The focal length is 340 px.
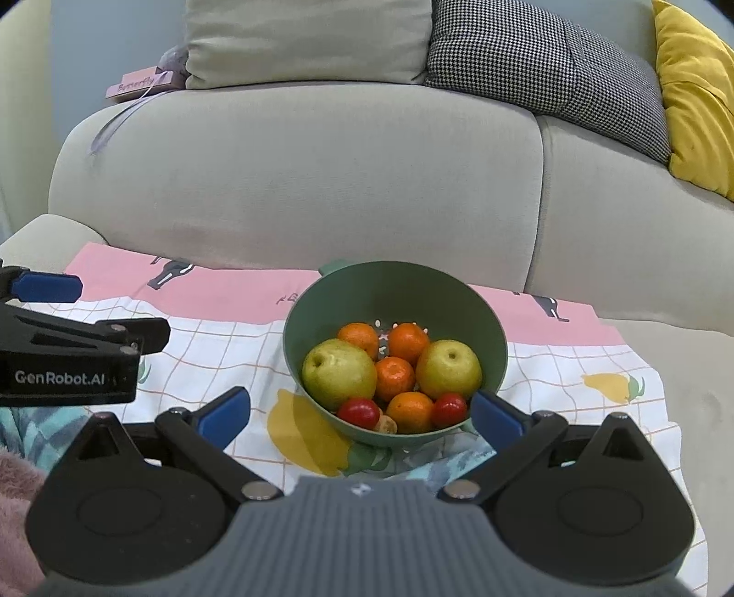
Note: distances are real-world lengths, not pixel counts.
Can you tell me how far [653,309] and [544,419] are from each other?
0.610 meters

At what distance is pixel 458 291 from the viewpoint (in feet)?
1.128

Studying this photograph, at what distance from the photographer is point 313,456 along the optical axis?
27.5 centimetres

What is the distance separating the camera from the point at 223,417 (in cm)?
10.4

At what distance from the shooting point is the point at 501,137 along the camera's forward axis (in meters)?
0.430

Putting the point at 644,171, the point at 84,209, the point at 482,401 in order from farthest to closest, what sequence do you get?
the point at 84,209 → the point at 644,171 → the point at 482,401

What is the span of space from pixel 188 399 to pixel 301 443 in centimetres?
12.6

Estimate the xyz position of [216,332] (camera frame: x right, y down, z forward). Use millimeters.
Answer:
(-169, 27, 387)

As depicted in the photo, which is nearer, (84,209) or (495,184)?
(495,184)

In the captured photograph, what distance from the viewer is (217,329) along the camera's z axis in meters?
0.390

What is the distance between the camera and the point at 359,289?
369 mm

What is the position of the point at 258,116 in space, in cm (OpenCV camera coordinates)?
(-15.0, -28.4, 44.4)

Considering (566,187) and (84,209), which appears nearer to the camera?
(566,187)

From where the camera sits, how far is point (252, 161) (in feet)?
1.501

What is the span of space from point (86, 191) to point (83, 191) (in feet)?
0.034

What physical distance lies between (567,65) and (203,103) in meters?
0.584

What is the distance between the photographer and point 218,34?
0.404m

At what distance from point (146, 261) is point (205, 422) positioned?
518mm

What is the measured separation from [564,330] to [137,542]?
47.5 cm

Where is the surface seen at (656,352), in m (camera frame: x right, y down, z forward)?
(0.467, 0.068, 0.399)

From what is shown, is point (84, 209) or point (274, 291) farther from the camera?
point (84, 209)

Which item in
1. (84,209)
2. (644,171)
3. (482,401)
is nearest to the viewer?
(482,401)

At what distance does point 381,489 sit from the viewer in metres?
0.056
